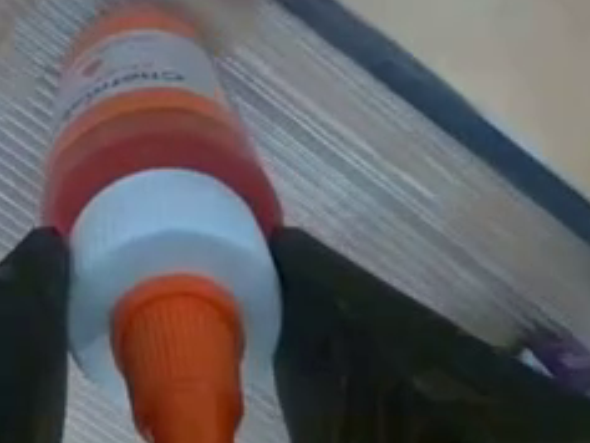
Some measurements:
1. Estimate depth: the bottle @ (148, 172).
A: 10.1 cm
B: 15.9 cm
A
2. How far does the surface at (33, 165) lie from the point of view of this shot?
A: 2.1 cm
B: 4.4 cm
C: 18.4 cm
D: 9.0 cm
C
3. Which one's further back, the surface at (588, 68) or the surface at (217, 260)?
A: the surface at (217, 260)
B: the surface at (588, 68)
B
